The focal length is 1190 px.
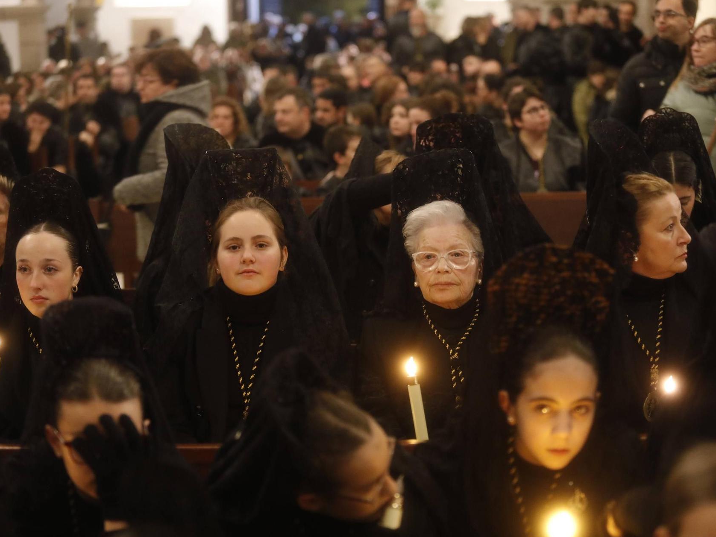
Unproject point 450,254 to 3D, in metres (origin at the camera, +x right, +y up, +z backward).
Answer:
(0.34, 0.05, -4.39)

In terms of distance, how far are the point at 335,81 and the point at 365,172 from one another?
21.7ft

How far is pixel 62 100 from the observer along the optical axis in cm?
1348

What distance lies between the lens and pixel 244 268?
4462mm

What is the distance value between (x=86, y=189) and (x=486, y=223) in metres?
6.10

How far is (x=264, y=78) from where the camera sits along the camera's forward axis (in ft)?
52.7

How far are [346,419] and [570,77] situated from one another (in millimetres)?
9093

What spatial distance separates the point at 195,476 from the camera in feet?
9.77

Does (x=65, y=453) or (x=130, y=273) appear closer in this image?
(x=65, y=453)

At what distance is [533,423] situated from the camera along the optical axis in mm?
3129

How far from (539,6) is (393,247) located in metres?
14.8

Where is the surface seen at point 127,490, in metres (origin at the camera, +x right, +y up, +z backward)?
(-0.56, -0.54, -2.90)

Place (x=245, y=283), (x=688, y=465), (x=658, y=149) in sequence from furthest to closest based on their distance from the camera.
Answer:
(x=658, y=149), (x=245, y=283), (x=688, y=465)

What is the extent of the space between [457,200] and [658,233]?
0.79 meters

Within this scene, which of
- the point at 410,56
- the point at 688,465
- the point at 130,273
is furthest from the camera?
the point at 410,56

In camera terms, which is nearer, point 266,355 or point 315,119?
point 266,355

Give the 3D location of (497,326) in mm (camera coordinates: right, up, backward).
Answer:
(379, -157, -3226)

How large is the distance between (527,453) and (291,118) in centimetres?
627

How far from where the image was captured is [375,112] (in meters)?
9.95

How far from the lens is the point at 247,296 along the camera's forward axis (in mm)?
4556

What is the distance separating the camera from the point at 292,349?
3.17 meters

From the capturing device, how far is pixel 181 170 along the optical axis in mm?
5498
